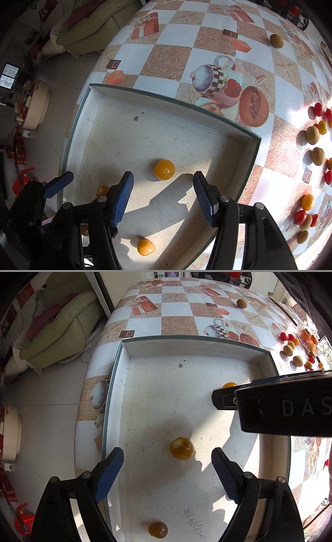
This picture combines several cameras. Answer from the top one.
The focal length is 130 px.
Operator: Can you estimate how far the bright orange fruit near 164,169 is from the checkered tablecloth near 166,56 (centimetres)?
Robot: 15.4
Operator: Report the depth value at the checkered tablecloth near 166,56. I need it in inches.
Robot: 6.1
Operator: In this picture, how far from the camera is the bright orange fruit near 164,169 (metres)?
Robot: 0.120
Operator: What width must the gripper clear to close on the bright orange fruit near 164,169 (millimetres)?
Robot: 21
